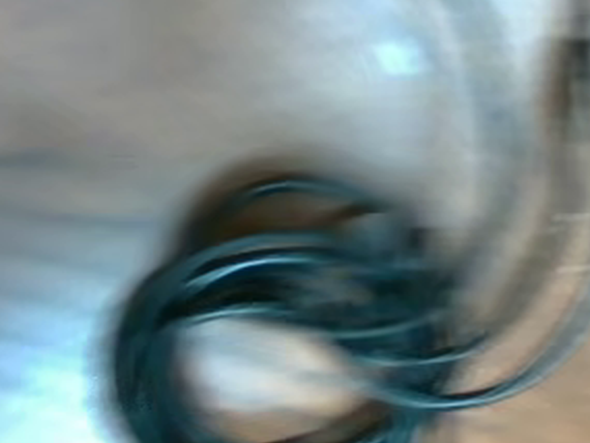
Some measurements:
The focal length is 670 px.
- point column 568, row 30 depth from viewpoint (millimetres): 199
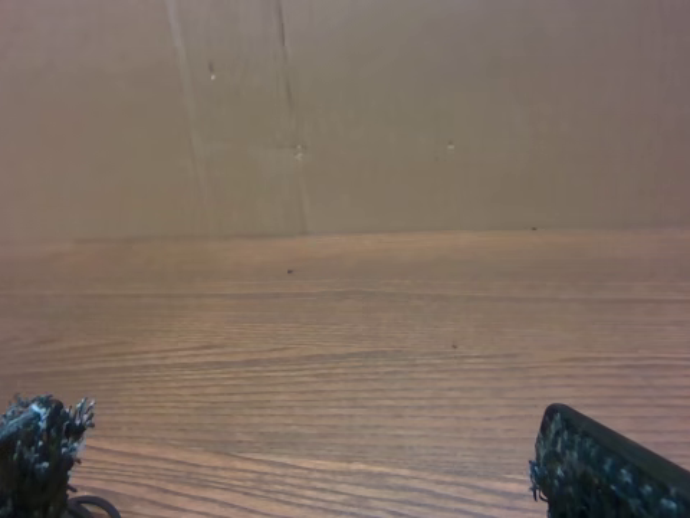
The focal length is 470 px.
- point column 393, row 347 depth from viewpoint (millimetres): 410
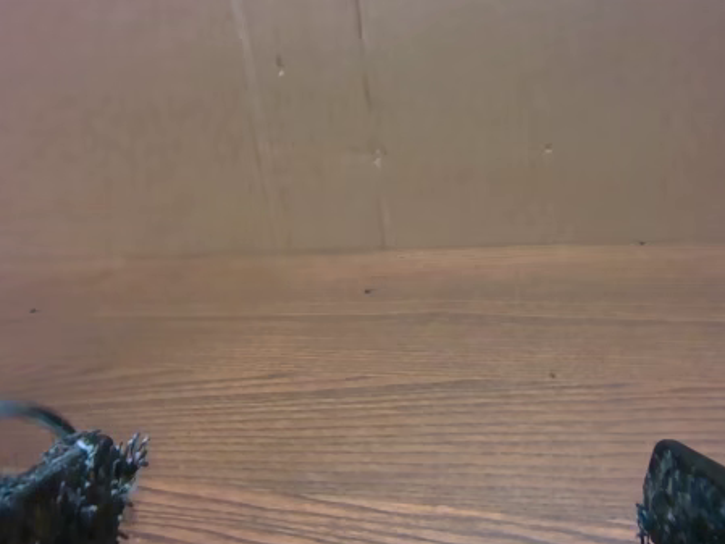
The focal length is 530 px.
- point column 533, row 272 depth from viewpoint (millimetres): 542
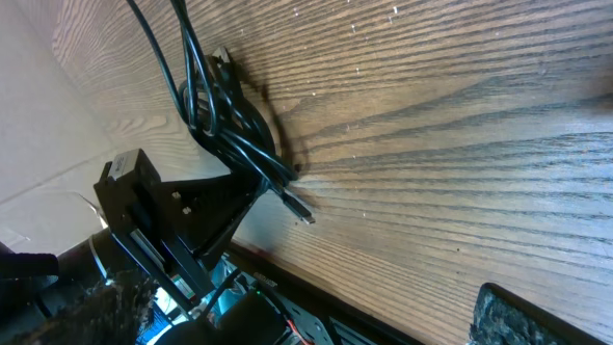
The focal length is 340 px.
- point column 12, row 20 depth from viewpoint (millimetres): 655
